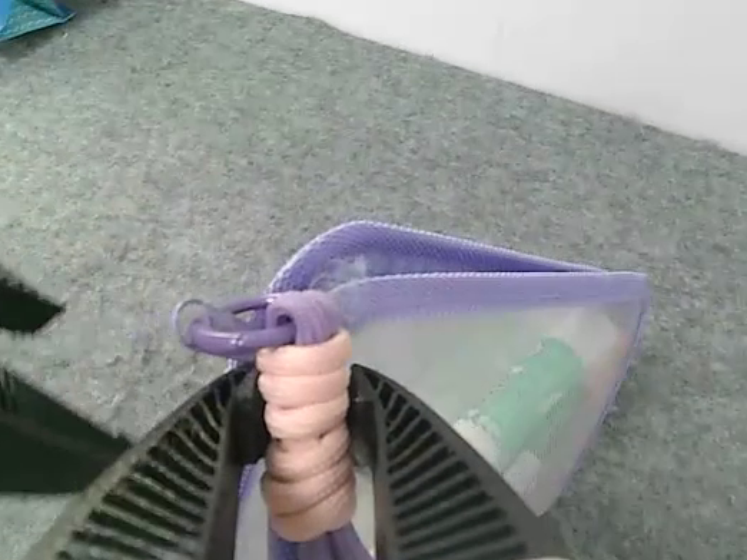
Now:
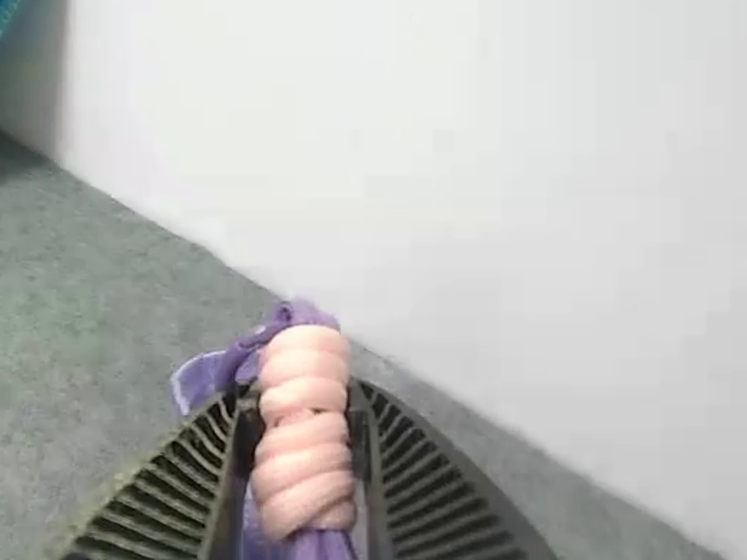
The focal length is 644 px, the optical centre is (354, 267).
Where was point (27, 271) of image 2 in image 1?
[163, 79]
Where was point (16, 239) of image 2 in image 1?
[144, 54]
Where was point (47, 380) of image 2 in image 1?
[209, 169]
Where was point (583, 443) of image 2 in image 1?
out of view
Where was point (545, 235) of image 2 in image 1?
out of view
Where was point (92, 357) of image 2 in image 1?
[241, 142]
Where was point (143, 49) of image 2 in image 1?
out of view
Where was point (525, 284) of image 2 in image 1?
out of view
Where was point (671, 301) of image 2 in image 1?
out of view
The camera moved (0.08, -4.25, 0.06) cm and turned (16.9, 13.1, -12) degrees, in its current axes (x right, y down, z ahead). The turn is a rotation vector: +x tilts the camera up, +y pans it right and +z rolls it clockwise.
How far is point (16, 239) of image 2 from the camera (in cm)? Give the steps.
Same point in image 1: (144, 54)
Lens distortion: small
Without the rotation = (144, 54) rotated by (-16.9, -13.1, 12) degrees = (18, 185)
Parallax in y = 185 - 239 = -54 px
Pixels from centre = 185 - 267 = -82 px
Depth = (focal length · move down - pixels from centre · move ahead) / parallax = (644 · (-4.25) - (-82) · 0.06) / (-54) = (-2737 - (-4.92)) / (-54) = -2732.08 / (-54) = 50.6 cm
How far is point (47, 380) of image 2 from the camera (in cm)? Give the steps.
Same point in image 1: (209, 169)
Lens distortion: small
Without the rotation = (209, 169) rotated by (-16.9, -13.1, 12) degrees = (51, 313)
Parallax in y = 313 - 380 = -67 px
Pixels from centre = 313 - 267 = 46 px
Depth = (focal length · move down - pixels from centre · move ahead) / parallax = (644 · (-4.25) - 46 · 0.06) / (-67) = (-2737 - 2.76) / (-67) = -2739.76 / (-67) = 40.9 cm
